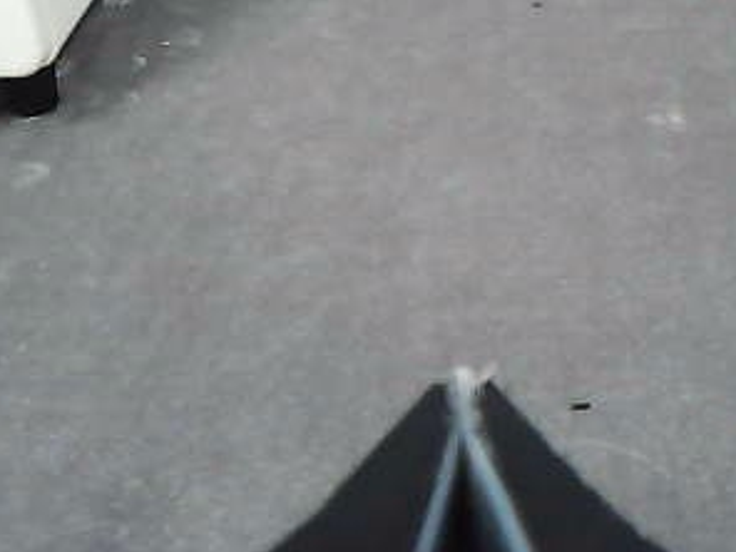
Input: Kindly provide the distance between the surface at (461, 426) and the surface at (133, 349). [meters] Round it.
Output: 0.22 meters.
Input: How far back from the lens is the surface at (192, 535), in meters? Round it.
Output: 0.27 meters.
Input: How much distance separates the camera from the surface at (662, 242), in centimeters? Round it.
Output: 34 centimeters.
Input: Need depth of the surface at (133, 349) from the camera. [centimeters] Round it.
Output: 32 centimeters.
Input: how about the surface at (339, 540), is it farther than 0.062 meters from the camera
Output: Yep.
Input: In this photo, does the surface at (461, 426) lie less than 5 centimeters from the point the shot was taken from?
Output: Nope.
